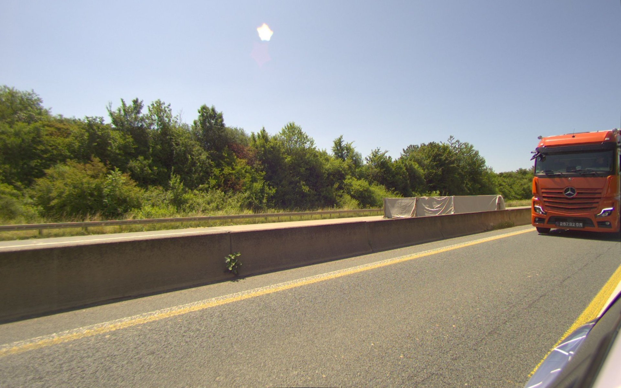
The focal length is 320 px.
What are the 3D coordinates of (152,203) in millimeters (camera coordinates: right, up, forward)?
(-12441, -1049, 26004)

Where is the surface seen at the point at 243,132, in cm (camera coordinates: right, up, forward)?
(-786, 696, 4016)

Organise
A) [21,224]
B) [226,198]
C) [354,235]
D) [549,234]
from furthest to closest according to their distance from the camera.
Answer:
[226,198] > [21,224] > [549,234] > [354,235]

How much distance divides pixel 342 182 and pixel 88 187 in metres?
28.1

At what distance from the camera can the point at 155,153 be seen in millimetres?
30733

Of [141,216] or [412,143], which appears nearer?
[141,216]

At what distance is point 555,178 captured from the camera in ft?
38.8

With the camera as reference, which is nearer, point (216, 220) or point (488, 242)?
point (488, 242)

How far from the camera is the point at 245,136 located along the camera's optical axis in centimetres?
3896

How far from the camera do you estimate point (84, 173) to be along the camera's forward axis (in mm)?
24215

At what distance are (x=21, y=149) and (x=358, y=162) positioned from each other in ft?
121

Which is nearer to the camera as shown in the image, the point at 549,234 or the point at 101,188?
the point at 549,234

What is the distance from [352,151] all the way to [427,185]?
2142 cm

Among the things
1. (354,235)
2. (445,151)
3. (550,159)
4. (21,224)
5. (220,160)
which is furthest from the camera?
(445,151)

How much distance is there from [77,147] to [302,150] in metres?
23.8

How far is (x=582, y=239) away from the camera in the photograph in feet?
35.2

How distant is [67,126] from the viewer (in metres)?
27.4

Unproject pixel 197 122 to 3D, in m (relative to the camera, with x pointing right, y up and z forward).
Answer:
(-12.86, 7.78, 38.01)

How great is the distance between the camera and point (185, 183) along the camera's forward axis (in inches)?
1193

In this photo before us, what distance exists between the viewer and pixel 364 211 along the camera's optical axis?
121 ft

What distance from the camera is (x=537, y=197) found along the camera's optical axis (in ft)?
40.3

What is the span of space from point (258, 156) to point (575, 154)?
93.5 feet

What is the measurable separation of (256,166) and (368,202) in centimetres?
1536
